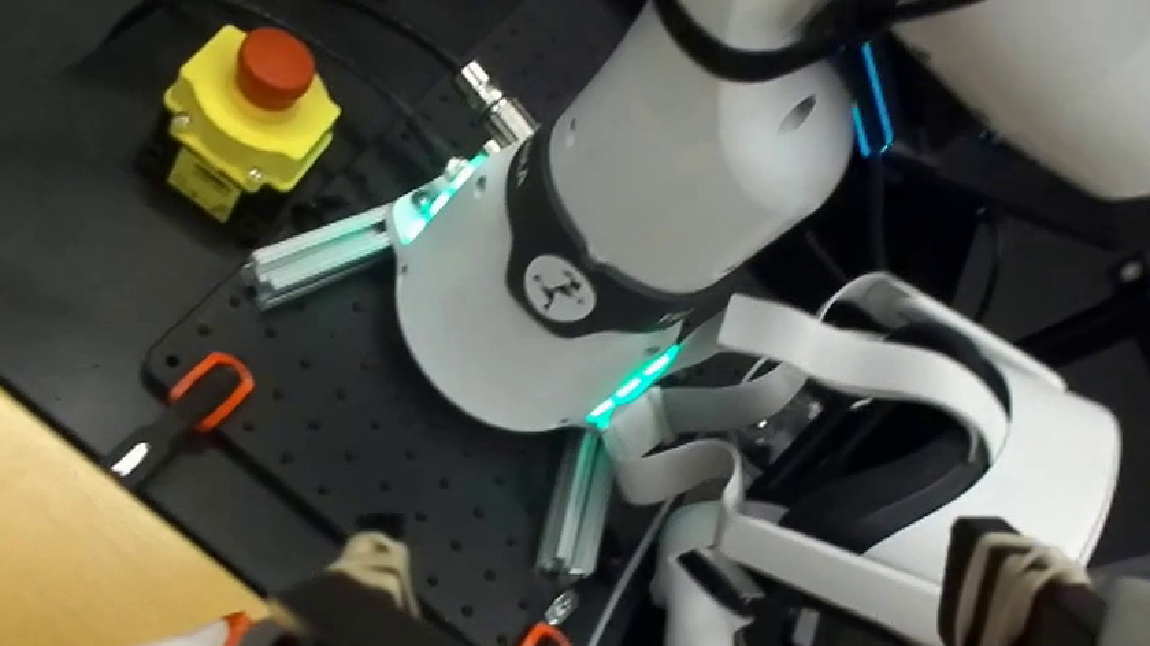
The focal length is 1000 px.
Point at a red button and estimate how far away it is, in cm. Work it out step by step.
Pixel: (277, 67)
Edges: (255, 105), (291, 33)
Size in pixels = √((291 - 255)² + (105 - 33)²) = 80 px
Actual size ≈ 4.2 cm
Distance = focal length · actual size / size in pixels = 1000 · 4.2 / 80 = 52.5 cm
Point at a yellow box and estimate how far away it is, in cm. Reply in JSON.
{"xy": [248, 130], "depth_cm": 50.6}
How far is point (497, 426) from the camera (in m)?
0.540
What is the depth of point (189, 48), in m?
0.589
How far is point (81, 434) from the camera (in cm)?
48.0
